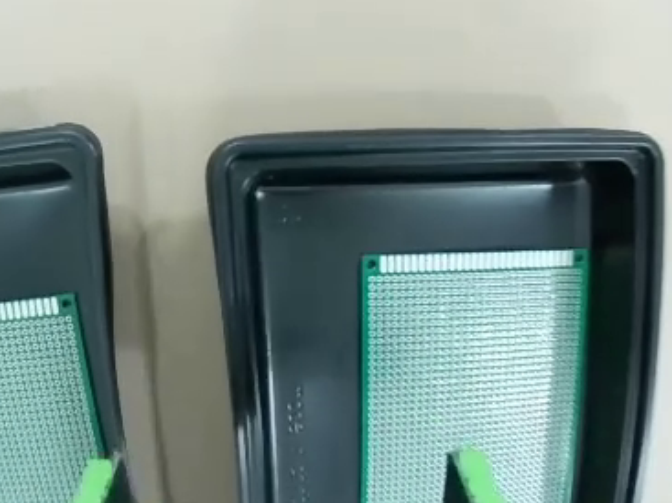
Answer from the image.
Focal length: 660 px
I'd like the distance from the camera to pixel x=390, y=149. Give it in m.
approx. 0.178 metres
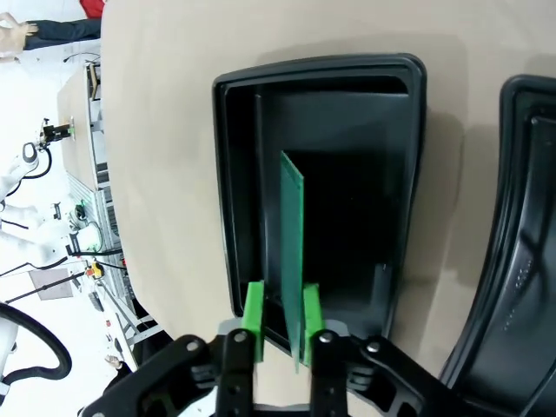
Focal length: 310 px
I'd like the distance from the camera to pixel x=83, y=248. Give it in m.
approx. 1.344 metres
